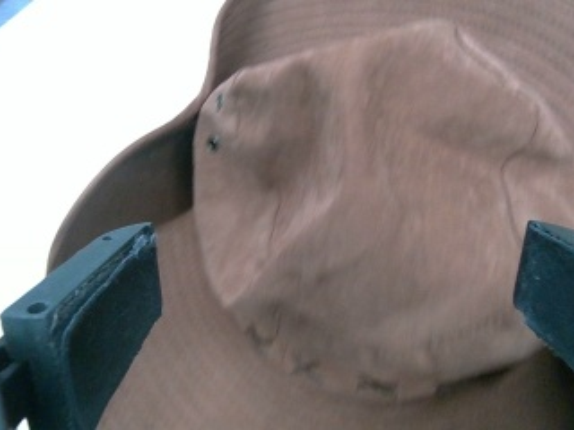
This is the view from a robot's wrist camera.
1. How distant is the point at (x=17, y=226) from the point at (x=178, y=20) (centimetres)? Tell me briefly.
19.9 cm or so.
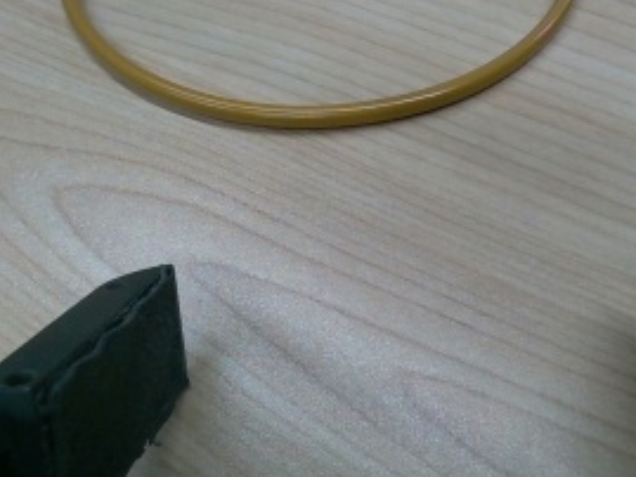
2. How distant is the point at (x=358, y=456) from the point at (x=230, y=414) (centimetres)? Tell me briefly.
2.3 cm or so.
